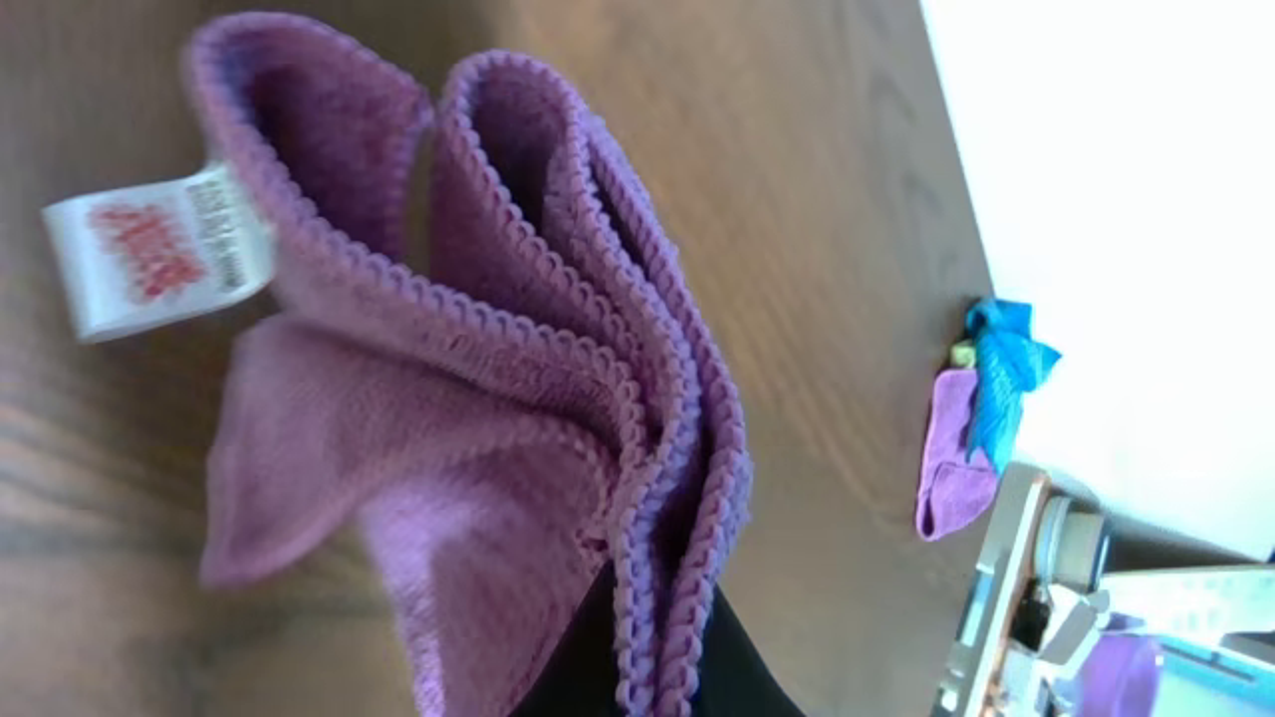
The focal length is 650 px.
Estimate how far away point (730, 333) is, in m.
0.386
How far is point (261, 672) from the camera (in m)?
0.215
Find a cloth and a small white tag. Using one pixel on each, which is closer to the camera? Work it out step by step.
Cloth: pixel (959, 475), depth ≈ 73.1 cm
Small white tag: pixel (162, 245), depth ≈ 16.8 cm
Comparison: 16.8 < 73.1
Answer: small white tag
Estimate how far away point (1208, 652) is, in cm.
184.0
